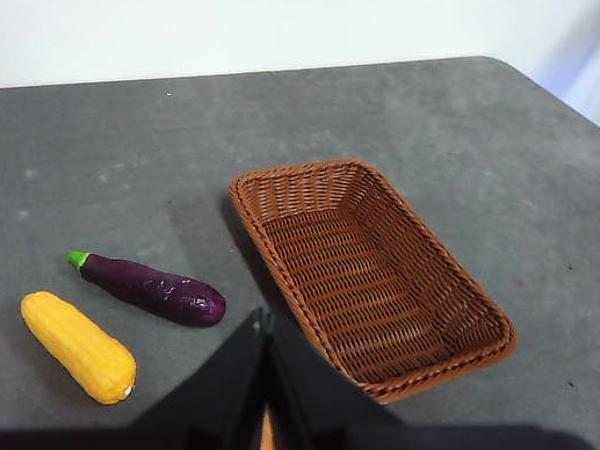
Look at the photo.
Query: in the photo, which way should the gripper shift sideways to get out of the way of the yellow-orange vegetable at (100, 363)?
a: left
b: right
Result: b
Query: Would the purple eggplant remain out of reach after the fingertips travel 900 mm straight toward it?
a: Yes
b: No
Result: b
